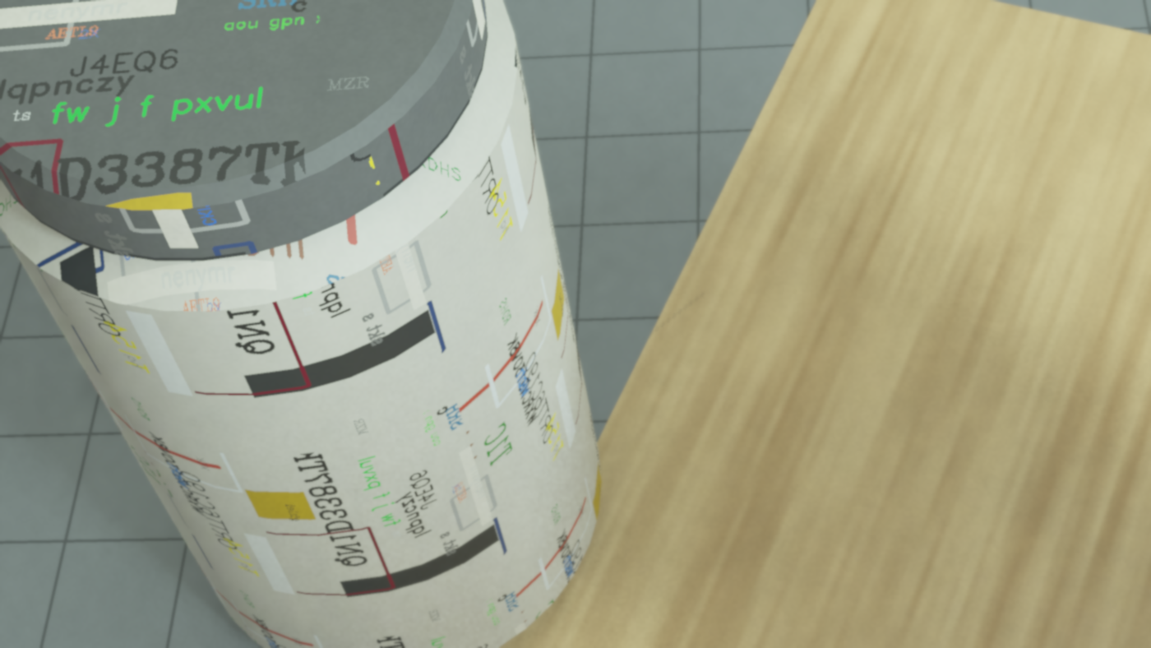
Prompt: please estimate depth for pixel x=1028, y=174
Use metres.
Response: 0.411

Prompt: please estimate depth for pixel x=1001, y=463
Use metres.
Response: 0.370

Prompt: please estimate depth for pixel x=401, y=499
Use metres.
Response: 0.302

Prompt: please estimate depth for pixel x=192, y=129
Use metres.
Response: 0.248

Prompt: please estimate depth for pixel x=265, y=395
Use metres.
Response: 0.272

